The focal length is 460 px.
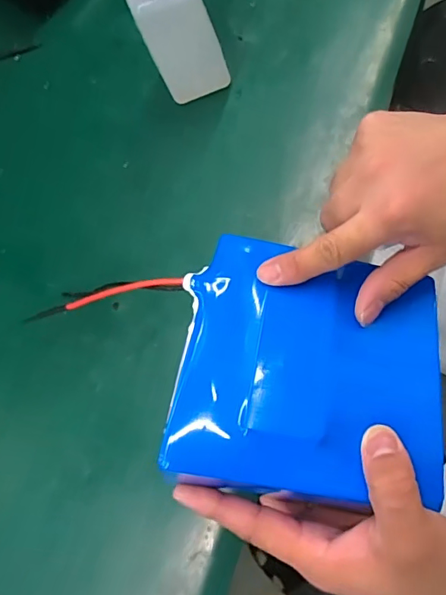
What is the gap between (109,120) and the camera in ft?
1.376

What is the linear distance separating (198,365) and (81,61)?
328 millimetres

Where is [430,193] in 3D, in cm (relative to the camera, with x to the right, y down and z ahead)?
(10.7, -5.4, 22.0)

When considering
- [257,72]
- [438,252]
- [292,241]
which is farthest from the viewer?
[257,72]

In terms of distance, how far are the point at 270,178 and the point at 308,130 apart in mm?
55

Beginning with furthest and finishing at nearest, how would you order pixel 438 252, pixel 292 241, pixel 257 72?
1. pixel 257 72
2. pixel 292 241
3. pixel 438 252

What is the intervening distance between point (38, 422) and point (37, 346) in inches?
2.16

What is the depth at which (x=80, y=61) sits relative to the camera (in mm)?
439

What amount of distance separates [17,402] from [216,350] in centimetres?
19.4

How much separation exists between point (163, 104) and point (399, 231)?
26.9cm

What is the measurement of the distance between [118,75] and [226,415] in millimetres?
330

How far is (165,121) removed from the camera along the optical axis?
1.338 feet

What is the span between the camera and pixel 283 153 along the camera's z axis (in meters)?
0.382

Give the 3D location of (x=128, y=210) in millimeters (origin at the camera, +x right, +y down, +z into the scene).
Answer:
(-73, -75, 398)

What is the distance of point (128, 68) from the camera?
42.7 centimetres

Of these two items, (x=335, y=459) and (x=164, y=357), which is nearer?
(x=335, y=459)

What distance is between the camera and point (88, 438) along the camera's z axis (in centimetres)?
37.3

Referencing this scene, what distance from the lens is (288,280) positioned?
262 millimetres

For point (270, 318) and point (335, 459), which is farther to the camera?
point (270, 318)

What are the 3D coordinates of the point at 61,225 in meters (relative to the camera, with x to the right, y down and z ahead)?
(-0.126, -0.062, 0.406)

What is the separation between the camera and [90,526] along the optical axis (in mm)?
358

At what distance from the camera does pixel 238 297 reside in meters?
0.273

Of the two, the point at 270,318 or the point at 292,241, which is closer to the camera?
the point at 270,318
